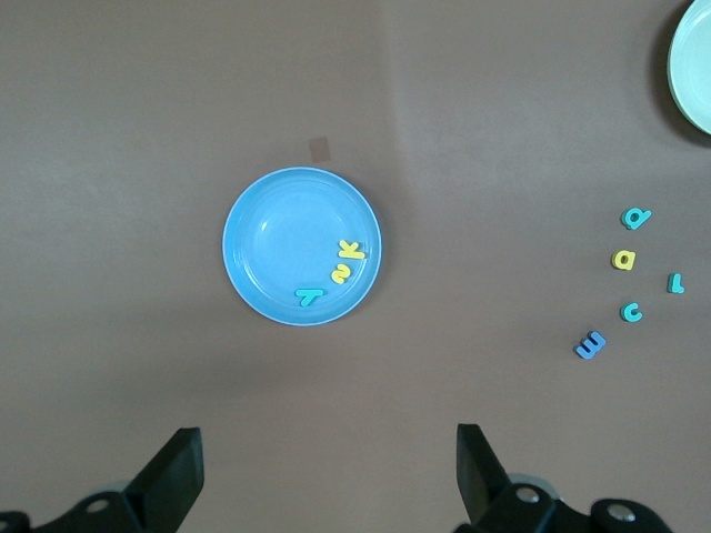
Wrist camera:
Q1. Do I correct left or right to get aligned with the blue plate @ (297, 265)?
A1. It's left for the blue plate @ (297, 265).

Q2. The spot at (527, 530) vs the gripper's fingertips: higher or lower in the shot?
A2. In the shot, the spot at (527, 530) appears lower than the gripper's fingertips.

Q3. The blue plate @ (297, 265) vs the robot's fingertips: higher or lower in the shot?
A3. In the shot, the blue plate @ (297, 265) appears higher than the robot's fingertips.

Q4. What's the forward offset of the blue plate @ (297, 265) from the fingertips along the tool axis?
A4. I'd say 39.8 cm.

